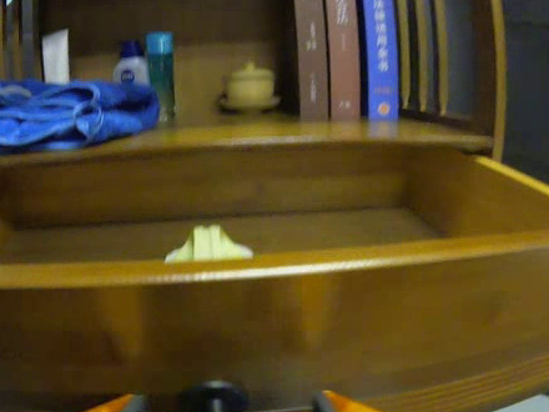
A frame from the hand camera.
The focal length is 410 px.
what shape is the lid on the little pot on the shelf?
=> It's a rounded dome with a small knob on top.
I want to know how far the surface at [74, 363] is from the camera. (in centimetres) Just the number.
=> 12.8
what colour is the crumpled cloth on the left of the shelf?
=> Blue
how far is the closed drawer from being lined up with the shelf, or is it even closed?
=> The drawer isn't closed, it's pulled open.
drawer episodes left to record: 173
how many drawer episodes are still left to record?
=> There are 173 drawer episodes left to record.
